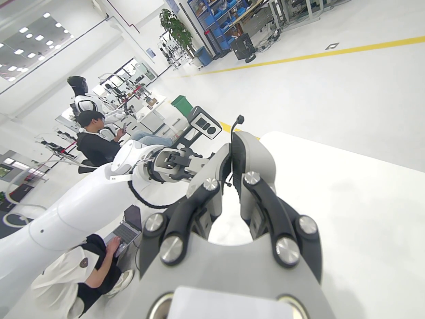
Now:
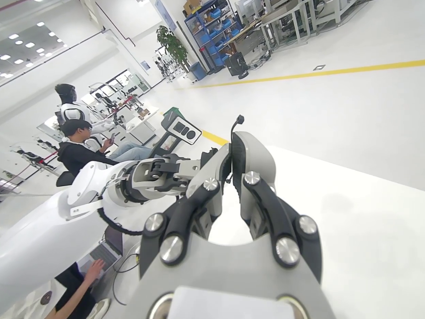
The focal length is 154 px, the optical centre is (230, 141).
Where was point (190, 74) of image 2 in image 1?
[196, 59]
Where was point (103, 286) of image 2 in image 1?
[126, 259]
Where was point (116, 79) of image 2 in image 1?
[123, 69]
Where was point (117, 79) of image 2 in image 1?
[124, 68]
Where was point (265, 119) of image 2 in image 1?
[273, 104]
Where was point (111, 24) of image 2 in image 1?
[114, 10]
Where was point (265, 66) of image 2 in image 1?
[273, 47]
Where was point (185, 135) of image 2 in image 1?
moved
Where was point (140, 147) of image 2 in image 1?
[151, 136]
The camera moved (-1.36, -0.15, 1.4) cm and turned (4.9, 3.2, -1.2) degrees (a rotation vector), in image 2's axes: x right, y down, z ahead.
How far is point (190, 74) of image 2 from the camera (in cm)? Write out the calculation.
In image 1: (196, 59)
Lens distortion: small
Corrected for the turn = (196, 59) rotated by (-4.9, -3.2, 1.2) degrees = (190, 74)
Disparity in x = 190 - 190 = 0 px, too small to triangulate
Depth ≈ 528.1 cm
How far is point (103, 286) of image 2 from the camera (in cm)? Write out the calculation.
In image 1: (126, 259)
Lens distortion: small
Corrected for the turn = (126, 259) rotated by (-4.9, -3.2, 1.2) degrees = (101, 285)
Disparity in x = 101 - 103 = -2 px, too small to triangulate
Depth ≈ 127.8 cm
